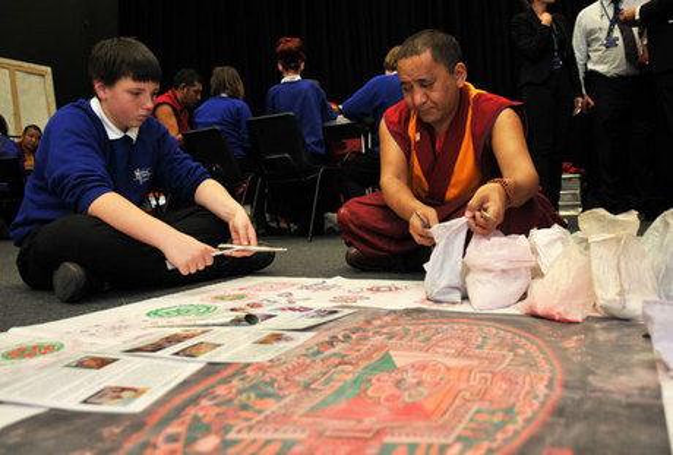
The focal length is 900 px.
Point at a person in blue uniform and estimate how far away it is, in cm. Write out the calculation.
Pixel: (113, 189)
Endpoints: (92, 49), (148, 283)
Size in the image = sqrt((148 - 92)^2 + (283 - 49)^2) = 241 px
Physical size: about 76.2 cm
Depth = focal length * physical size / size in the image = 900 * 76.2 / 241 = 284.6 cm
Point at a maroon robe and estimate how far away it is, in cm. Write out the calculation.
Pixel: (438, 173)
Endpoints: (341, 234), (520, 114)
Size in the image = sqrt((520 - 341)^2 + (234 - 114)^2) = 216 px
Physical size: about 71.2 cm
Depth = focal length * physical size / size in the image = 900 * 71.2 / 216 = 296.7 cm
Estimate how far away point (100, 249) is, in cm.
278.1
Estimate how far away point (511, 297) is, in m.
2.363
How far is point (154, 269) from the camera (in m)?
2.929
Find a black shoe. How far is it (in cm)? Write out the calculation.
Pixel: (75, 283)
Endpoints: (51, 278), (107, 287)
Size in the image = sqrt((107 - 51)^2 + (287 - 278)^2) = 57 px
Physical size: about 17.5 cm
Depth = focal length * physical size / size in the image = 900 * 17.5 / 57 = 276.3 cm
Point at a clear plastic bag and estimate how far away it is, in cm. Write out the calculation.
Pixel: (618, 264)
Endpoints: (603, 209), (634, 318)
Size in the image = sqrt((634 - 603)^2 + (318 - 209)^2) = 113 px
Physical size: about 27.7 cm
Depth = focal length * physical size / size in the image = 900 * 27.7 / 113 = 220.6 cm
